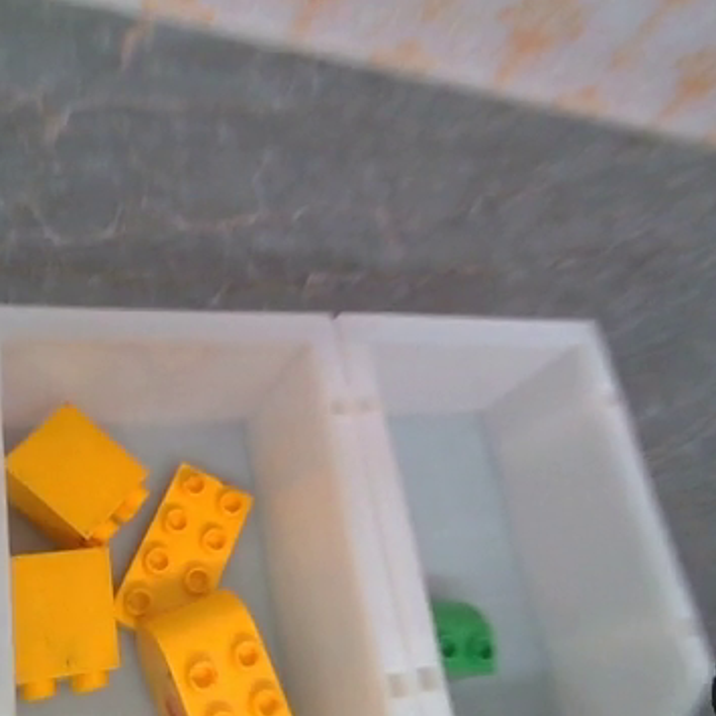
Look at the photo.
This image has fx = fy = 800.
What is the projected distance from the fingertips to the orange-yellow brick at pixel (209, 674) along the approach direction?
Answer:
Roughly 0.11 m
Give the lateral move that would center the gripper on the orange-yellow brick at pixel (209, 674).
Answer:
0.03 m to the left
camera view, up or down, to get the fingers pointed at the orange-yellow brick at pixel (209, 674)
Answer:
Down
